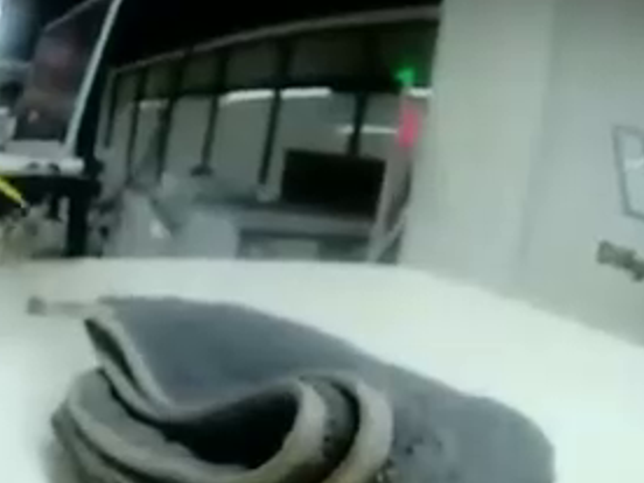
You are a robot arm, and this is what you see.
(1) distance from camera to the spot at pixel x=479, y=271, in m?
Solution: Depth: 2.668 metres.
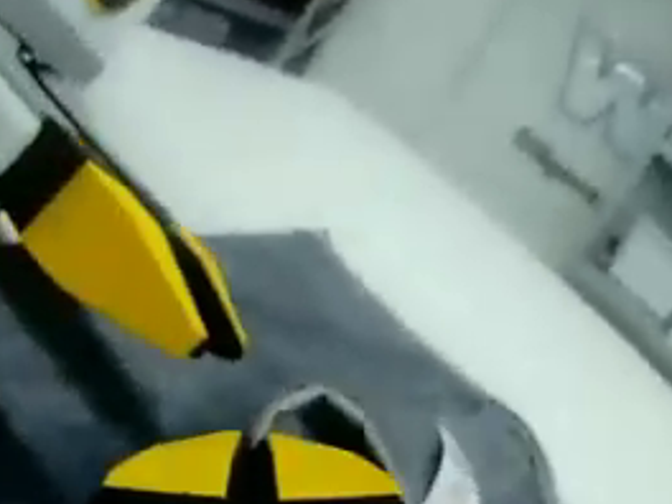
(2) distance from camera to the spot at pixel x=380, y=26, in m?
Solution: Depth: 2.662 metres.
